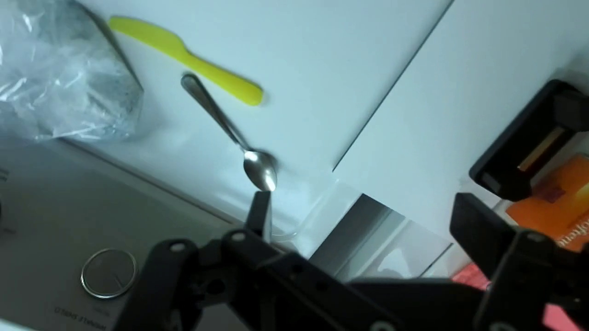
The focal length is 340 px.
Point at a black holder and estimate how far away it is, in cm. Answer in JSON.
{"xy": [553, 117], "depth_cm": 36.1}
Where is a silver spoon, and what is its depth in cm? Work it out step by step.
Location: (258, 164)
Opposite edges: (192, 74), (275, 188)
Apparent span = √((275 - 192)² + (188 - 74)²) = 141 px
Real span ≈ 16.3 cm
Distance = focal length · real span / apparent span = 340 · 16.3 / 141 = 39.3 cm
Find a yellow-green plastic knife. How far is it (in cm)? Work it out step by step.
Location: (138, 29)
Opposite edges: (116, 16), (261, 97)
Apparent span = √((261 - 116)² + (97 - 16)²) = 166 px
Real span ≈ 16.9 cm
Distance = focal length · real span / apparent span = 340 · 16.9 / 166 = 34.6 cm
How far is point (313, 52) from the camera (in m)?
0.360
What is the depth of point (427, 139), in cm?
39.3
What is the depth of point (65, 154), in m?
0.394
